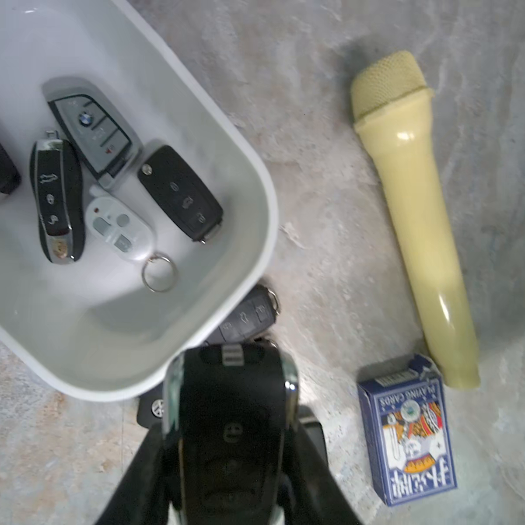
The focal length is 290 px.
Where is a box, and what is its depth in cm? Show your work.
Position in the image: (402, 398)
Edges: (366, 436), (447, 423)
Apparent size = sqrt((447 - 366)^2 + (436 - 423)^2) = 82 px
True size ≈ 6.3 cm
Distance = focal length * true size / apparent size = 290 * 6.3 / 82 = 22.3 cm
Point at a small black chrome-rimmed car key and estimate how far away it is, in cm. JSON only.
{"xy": [55, 165], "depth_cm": 19.4}
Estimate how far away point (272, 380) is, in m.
0.072
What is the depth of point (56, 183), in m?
0.194
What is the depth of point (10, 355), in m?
0.221
